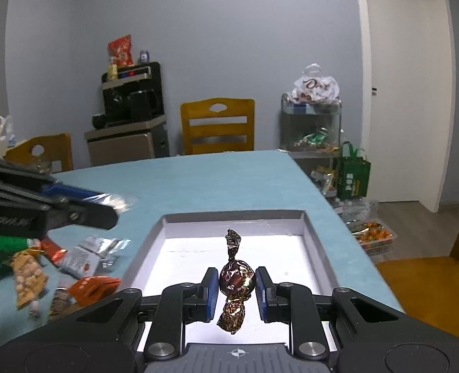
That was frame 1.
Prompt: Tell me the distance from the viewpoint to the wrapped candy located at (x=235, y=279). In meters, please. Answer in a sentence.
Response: The z-distance from the camera to the wrapped candy located at (x=235, y=279) is 0.12 meters.

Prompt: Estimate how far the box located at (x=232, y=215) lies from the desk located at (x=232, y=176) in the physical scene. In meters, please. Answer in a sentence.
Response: The 3D distance between the desk located at (x=232, y=176) and the box located at (x=232, y=215) comes to 0.26 meters.

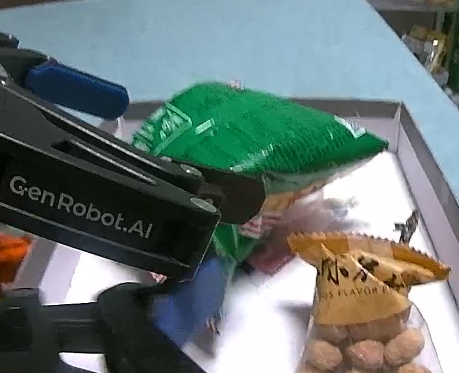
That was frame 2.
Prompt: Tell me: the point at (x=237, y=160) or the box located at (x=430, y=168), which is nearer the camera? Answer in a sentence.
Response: Of the box located at (x=430, y=168) and the point at (x=237, y=160), the one nearer the lens is the point at (x=237, y=160).

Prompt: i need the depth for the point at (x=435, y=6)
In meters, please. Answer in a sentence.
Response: From the lens, the point at (x=435, y=6) is about 1.27 meters away.

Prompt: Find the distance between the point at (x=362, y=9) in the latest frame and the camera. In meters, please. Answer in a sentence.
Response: The point at (x=362, y=9) in the latest frame appears at a camera distance of 0.59 meters.

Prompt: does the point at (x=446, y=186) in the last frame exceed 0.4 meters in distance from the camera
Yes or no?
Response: no

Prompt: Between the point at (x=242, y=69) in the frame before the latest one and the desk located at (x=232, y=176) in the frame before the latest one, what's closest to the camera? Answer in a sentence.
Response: Looking at the point at (x=242, y=69) in the frame before the latest one and the desk located at (x=232, y=176) in the frame before the latest one, what sits nearer the lens is the desk located at (x=232, y=176) in the frame before the latest one.

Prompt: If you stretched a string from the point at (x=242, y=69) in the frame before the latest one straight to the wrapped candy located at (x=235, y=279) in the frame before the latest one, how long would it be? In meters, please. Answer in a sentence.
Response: The point at (x=242, y=69) in the frame before the latest one and the wrapped candy located at (x=235, y=279) in the frame before the latest one sit about 1.52 meters from each other.

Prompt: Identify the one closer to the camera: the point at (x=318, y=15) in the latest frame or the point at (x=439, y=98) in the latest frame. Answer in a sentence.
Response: The point at (x=318, y=15) in the latest frame and the point at (x=439, y=98) in the latest frame differ in depth, and the closer of them is the point at (x=439, y=98) in the latest frame.

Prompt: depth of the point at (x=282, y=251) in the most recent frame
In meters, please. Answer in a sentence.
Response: The point at (x=282, y=251) in the most recent frame has a depth from the camera of 0.23 meters.

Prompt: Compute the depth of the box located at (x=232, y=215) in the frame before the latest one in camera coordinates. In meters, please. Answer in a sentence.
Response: The range from the camera to the box located at (x=232, y=215) in the frame before the latest one is 0.32 meters.

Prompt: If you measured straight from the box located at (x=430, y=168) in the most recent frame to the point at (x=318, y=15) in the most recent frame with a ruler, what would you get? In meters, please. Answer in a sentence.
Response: distance from the box located at (x=430, y=168) in the most recent frame to the point at (x=318, y=15) in the most recent frame is roughly 0.39 meters

